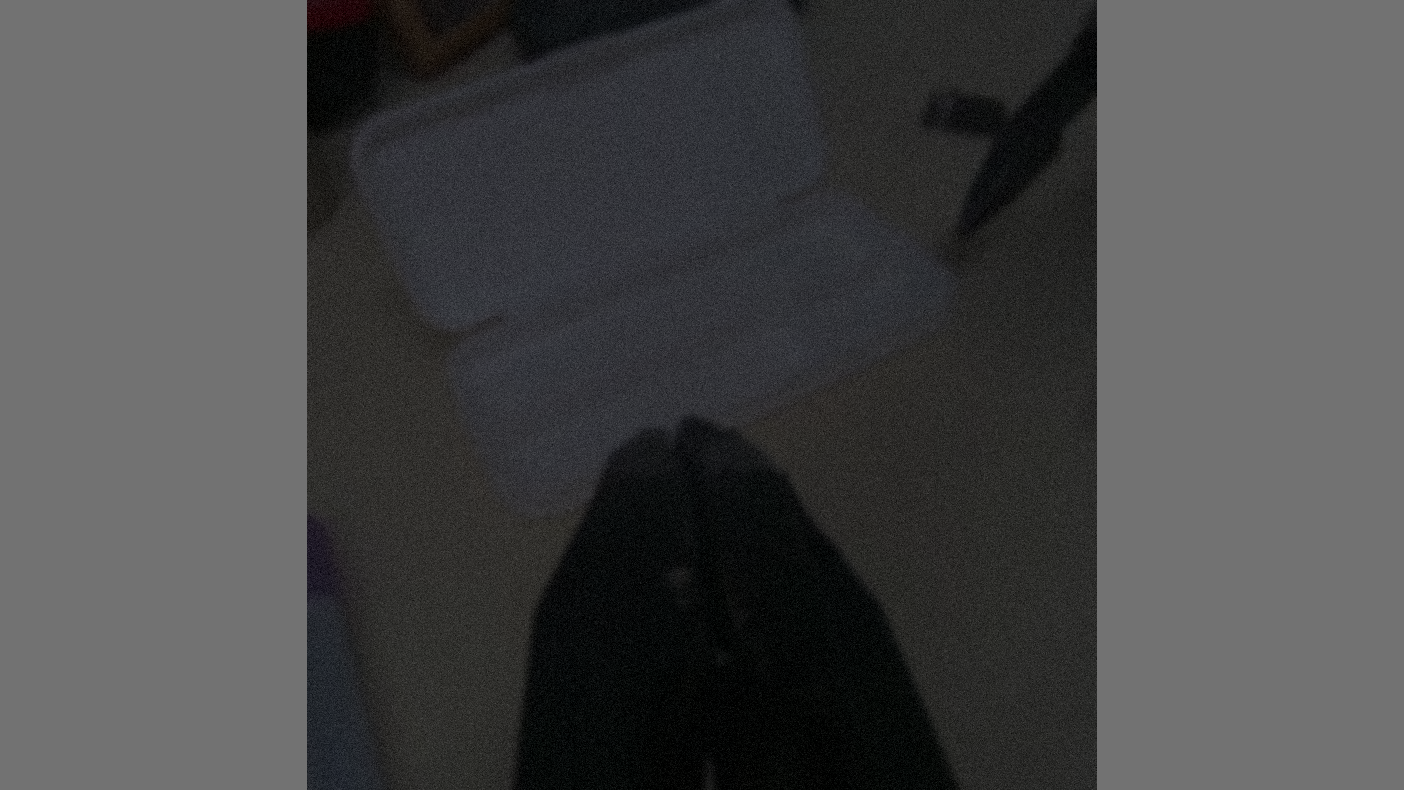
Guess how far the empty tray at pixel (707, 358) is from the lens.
I'd say 11.8 inches.
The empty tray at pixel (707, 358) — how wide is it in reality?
Around 7.8 inches, I'd say.
